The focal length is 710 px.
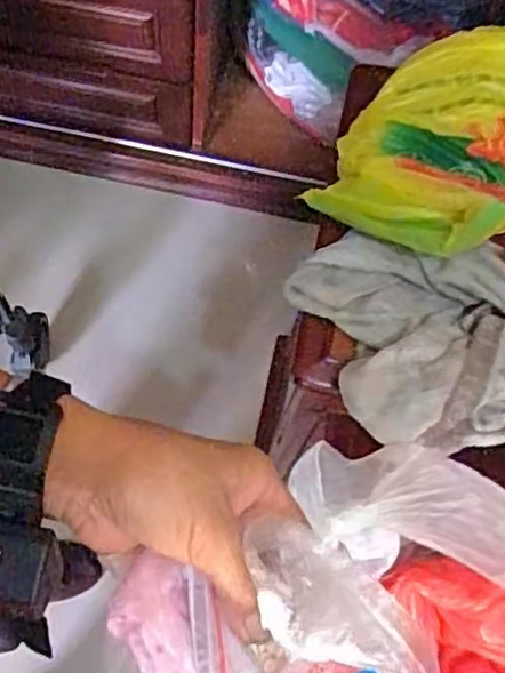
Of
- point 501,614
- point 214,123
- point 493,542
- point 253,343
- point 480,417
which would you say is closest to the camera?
point 493,542

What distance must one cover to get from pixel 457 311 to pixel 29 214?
1122mm

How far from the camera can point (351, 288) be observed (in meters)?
0.59

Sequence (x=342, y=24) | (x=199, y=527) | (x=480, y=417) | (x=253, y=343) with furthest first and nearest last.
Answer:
(x=253, y=343)
(x=342, y=24)
(x=480, y=417)
(x=199, y=527)

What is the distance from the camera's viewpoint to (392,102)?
621 mm

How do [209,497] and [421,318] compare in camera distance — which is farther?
[421,318]

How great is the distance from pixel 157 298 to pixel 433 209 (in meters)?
0.97

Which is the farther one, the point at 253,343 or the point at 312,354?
the point at 253,343

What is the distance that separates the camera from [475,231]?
54.9 cm

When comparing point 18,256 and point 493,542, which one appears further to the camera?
point 18,256

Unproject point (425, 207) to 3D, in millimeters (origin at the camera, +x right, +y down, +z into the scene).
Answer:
(132, -102, 562)

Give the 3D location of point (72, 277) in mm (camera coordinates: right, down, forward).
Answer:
(-387, -130, 1479)

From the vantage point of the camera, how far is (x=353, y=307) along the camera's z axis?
0.58 metres

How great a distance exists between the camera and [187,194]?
4.989 ft

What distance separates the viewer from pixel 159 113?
4.603 feet

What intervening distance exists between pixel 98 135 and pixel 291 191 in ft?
1.39

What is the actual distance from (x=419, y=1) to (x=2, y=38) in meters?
0.76

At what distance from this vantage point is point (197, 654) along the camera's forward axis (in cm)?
31.5

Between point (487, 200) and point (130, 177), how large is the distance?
1105 mm

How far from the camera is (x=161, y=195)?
1.52 metres

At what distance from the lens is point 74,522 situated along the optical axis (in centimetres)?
32.2

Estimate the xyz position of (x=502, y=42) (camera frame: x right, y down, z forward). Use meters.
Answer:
(0.219, -0.263, 0.638)

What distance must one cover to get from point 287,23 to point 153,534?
4.032ft
